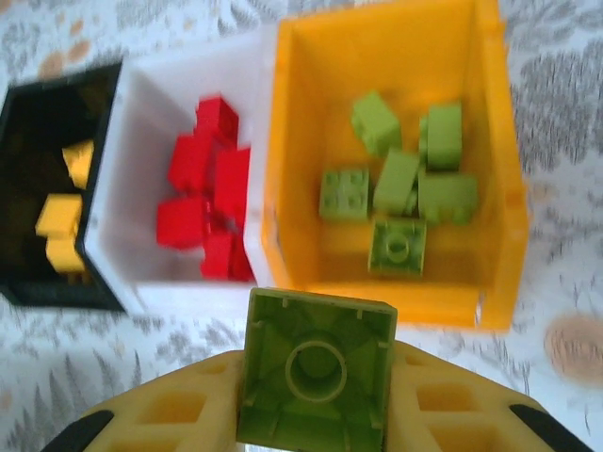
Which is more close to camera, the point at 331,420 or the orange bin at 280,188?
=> point at 331,420
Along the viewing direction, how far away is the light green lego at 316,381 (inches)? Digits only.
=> 3.0
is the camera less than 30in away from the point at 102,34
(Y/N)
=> Y
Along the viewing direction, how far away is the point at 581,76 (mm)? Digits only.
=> 235
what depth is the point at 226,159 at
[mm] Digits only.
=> 237
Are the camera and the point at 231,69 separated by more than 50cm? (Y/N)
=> N
